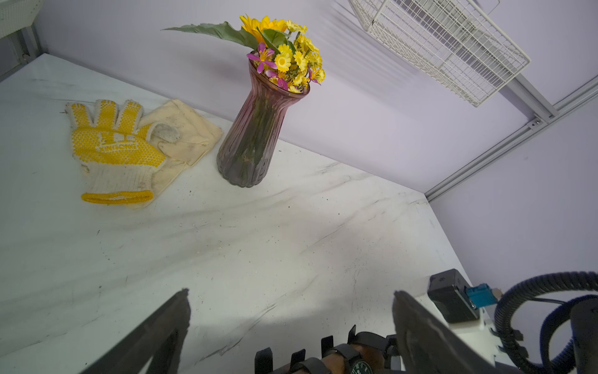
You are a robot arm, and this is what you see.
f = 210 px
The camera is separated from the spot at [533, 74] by 51.9 cm.
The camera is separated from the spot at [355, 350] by 25.4 cm.
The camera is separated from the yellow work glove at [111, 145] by 32.0 cm.
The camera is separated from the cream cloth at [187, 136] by 42.5 cm.
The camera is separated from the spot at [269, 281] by 34.7 cm.
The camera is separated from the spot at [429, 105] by 56.8 cm.
